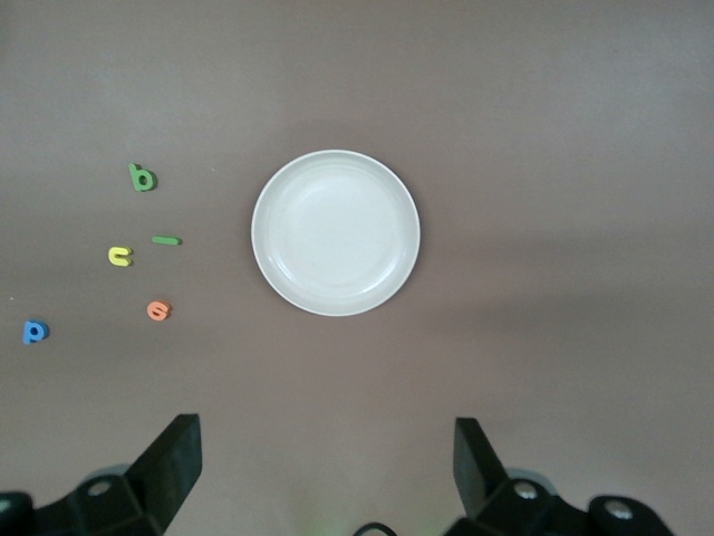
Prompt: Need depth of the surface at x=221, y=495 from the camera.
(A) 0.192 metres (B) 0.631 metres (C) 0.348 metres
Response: (B) 0.631 metres

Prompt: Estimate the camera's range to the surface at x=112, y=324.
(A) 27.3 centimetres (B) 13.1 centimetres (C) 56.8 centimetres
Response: (C) 56.8 centimetres

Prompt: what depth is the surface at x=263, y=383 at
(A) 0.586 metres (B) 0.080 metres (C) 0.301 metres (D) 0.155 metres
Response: (A) 0.586 metres

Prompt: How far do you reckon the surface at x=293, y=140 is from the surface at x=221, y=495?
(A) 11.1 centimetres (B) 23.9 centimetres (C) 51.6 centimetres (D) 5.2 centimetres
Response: (C) 51.6 centimetres

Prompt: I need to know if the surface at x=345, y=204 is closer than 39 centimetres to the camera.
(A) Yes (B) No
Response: (B) No

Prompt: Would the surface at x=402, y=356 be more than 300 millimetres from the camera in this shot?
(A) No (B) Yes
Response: (B) Yes

